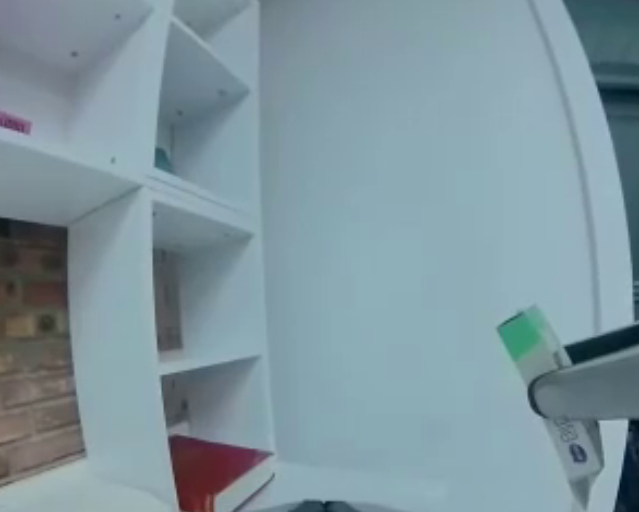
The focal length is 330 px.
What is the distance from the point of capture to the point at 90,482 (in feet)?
1.24

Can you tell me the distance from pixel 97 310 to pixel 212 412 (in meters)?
0.36

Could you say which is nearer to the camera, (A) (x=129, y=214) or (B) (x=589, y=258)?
(A) (x=129, y=214)

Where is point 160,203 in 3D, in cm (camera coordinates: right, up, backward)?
(-23.0, 8.4, -46.7)

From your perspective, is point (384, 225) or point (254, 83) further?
point (384, 225)

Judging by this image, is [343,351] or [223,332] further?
[343,351]

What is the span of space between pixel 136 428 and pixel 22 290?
353mm

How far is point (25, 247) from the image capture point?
50.6 centimetres

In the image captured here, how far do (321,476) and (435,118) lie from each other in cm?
94.2

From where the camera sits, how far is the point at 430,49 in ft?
3.10

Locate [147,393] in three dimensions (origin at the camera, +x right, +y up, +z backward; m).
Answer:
(-0.236, -0.175, -0.386)

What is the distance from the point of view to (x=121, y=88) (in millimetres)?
485

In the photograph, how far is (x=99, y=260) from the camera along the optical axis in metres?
0.46

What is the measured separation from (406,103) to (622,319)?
2.668ft

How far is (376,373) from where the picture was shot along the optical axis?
32.88 inches

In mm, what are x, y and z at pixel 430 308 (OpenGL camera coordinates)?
(287, -127, -816)

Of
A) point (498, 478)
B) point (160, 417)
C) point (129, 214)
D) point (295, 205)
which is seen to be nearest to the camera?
point (160, 417)

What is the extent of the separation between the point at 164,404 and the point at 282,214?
2.104 ft

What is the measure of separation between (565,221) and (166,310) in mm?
1044

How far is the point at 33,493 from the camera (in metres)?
0.32

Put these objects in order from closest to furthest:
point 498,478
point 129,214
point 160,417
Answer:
point 160,417 → point 129,214 → point 498,478

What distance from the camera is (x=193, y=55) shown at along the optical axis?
0.61 meters

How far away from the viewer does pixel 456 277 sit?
80.6 centimetres
